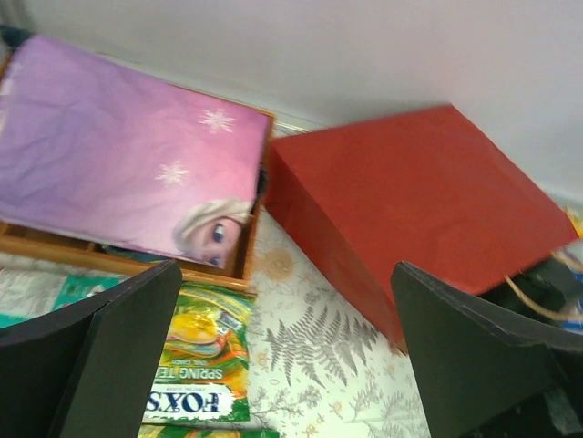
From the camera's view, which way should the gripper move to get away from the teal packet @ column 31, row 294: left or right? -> right
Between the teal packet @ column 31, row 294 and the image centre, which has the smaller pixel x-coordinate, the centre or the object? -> the object
